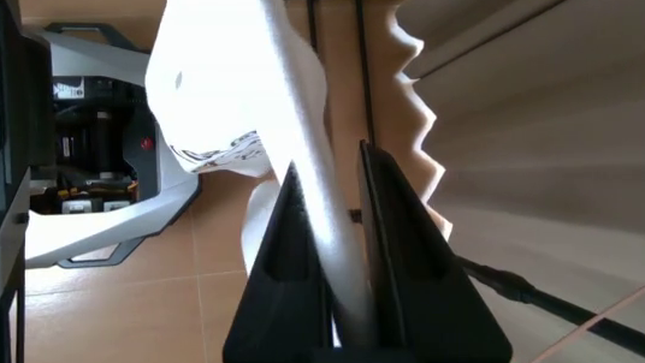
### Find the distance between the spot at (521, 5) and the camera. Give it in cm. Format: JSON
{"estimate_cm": 80.1}

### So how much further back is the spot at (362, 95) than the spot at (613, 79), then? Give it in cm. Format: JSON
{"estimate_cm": 64.2}

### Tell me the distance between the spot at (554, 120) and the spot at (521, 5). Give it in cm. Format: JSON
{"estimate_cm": 24.6}

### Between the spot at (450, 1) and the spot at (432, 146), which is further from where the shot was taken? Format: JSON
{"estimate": "spot at (432, 146)"}

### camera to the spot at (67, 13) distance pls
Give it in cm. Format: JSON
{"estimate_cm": 114.4}

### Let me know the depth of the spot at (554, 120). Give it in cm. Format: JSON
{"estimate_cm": 80.9}

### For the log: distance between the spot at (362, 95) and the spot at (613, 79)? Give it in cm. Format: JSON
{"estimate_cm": 74.6}

